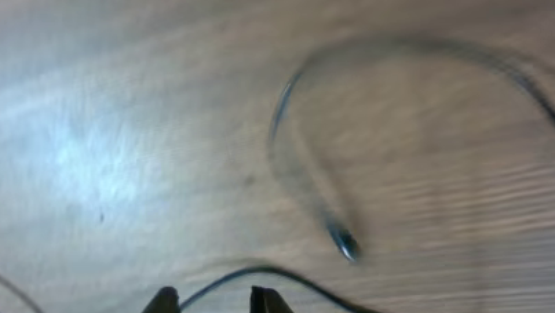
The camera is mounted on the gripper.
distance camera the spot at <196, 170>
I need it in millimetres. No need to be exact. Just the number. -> 265
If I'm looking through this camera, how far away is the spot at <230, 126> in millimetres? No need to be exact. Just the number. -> 259
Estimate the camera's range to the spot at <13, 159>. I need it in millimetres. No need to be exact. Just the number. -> 294
